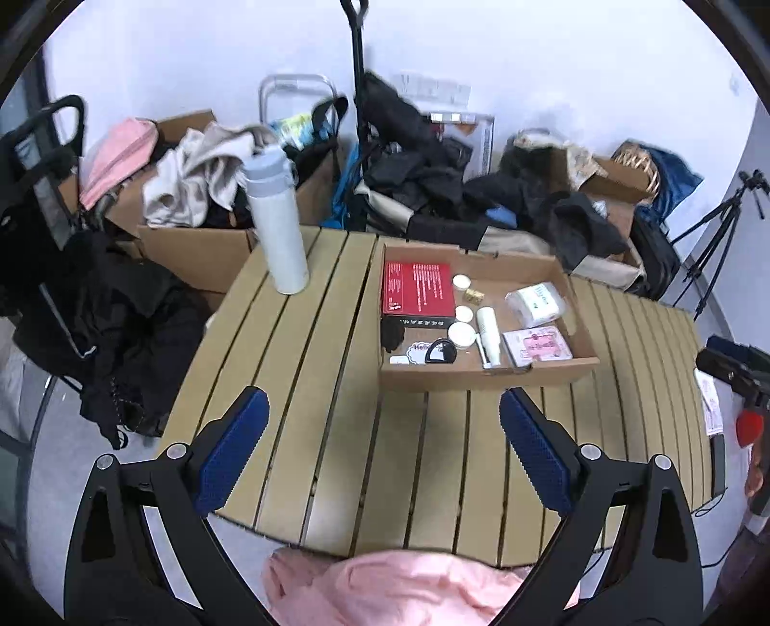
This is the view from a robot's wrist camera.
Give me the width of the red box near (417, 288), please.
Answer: About 10.8 centimeters
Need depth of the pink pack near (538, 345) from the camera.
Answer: About 40.2 centimeters
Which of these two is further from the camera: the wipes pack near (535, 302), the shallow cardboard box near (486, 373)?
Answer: The wipes pack
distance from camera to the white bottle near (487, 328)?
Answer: About 41.5 centimeters
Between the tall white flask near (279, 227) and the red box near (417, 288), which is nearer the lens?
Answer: The tall white flask
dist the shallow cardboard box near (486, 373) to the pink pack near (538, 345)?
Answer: About 12.7 centimeters
